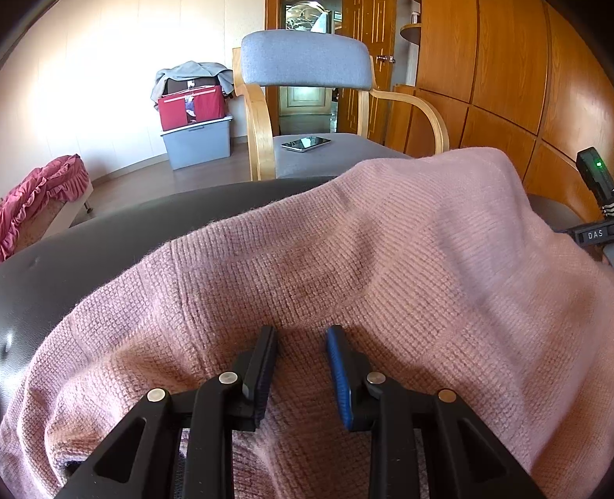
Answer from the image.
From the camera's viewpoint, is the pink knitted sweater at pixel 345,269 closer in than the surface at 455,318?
nope
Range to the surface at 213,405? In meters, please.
The surface at 213,405 sits about 0.057 m away.
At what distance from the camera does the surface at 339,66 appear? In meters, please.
About 0.663 m.
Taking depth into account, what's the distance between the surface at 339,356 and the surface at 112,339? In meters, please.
The distance is about 0.121 m.
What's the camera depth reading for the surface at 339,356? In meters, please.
The surface at 339,356 sits about 0.086 m away.
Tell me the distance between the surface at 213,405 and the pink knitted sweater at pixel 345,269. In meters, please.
My estimate is 0.096 m.
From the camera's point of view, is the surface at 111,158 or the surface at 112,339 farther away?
The surface at 111,158 is further away.
